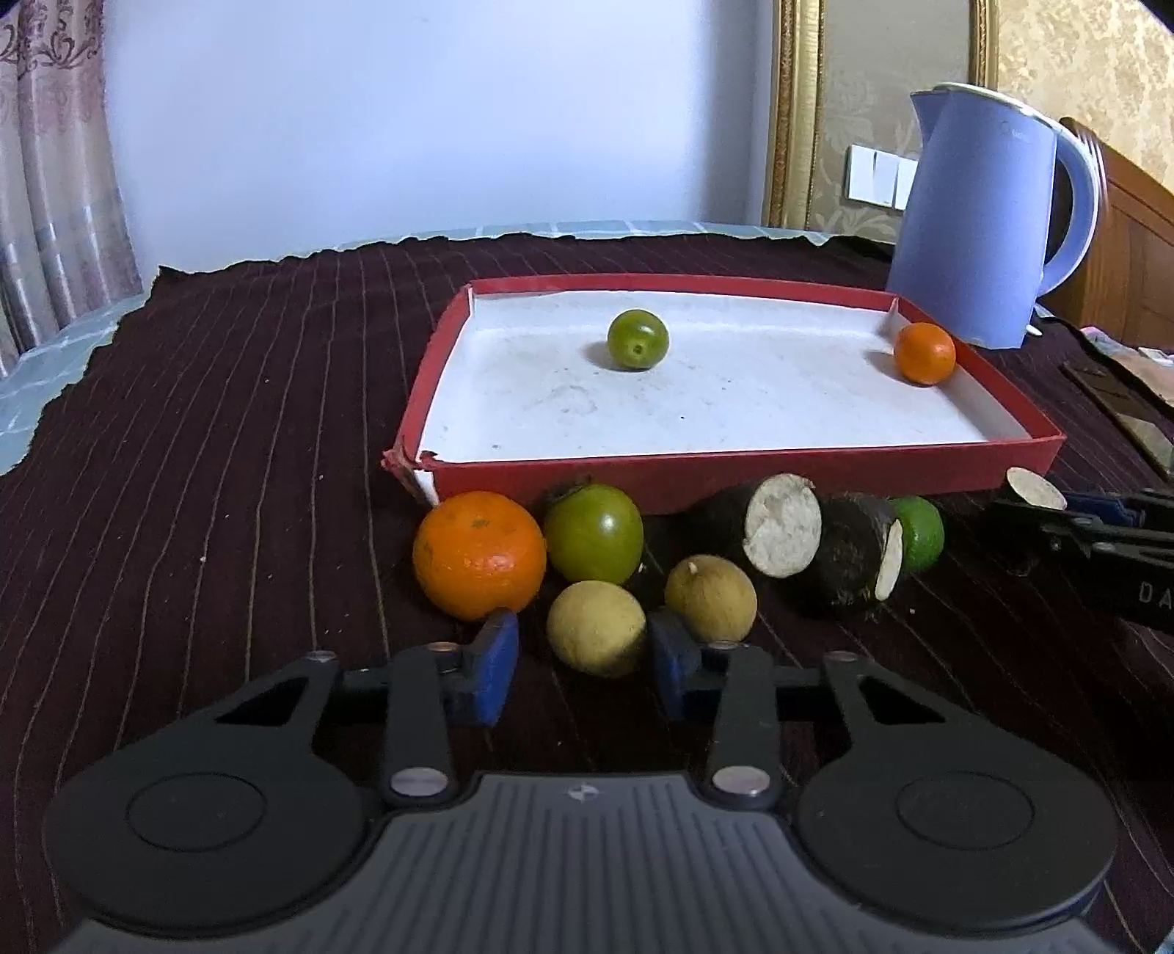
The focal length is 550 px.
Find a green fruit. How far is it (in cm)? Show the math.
Location: (637, 336)
Endpoints: (607, 339), (668, 339)
Size in the image = 668 - 607 = 61 px
Physical size ≈ 3.4 cm
Distance from the camera = focal length * physical size / size in the image = 550 * 3.4 / 61 = 30.7 cm
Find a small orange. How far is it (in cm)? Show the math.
Location: (478, 551)
Endpoints: (414, 569), (542, 540)
Size in the image = sqrt((542 - 414)^2 + (569 - 540)^2) = 131 px
Physical size ≈ 4.1 cm
Distance from the camera = focal length * physical size / size in the image = 550 * 4.1 / 131 = 17.2 cm
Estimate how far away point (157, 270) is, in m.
0.80
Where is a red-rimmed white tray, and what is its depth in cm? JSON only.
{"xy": [776, 376], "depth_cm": 29.7}
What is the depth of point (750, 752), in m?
0.07
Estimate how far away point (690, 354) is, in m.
0.32
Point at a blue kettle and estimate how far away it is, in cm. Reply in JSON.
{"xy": [972, 243], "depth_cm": 33.3}
